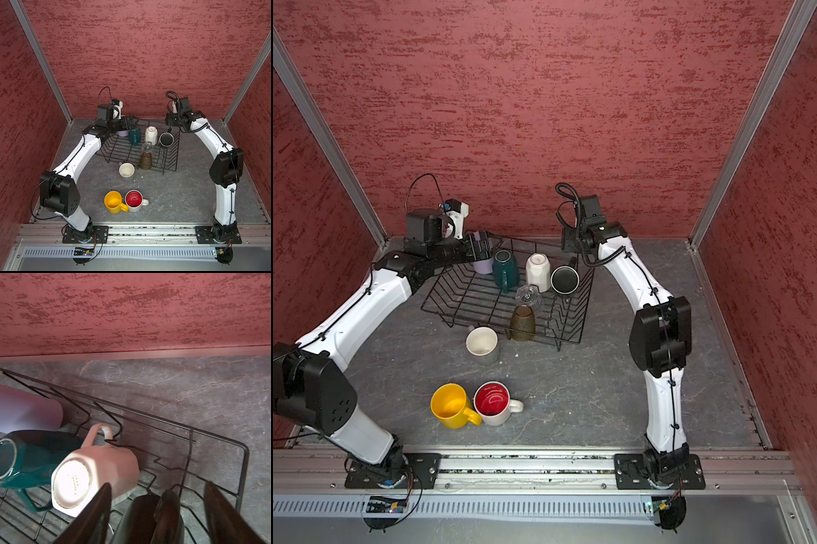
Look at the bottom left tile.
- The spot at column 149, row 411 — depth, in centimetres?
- About 31.5 centimetres.
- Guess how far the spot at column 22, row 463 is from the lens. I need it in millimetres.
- About 210 millimetres.
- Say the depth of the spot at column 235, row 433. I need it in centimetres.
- About 25.0 centimetres.
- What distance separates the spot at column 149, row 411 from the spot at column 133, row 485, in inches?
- About 5.4 inches.
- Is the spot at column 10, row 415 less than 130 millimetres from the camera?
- No.
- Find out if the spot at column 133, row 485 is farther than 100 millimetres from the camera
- Yes.
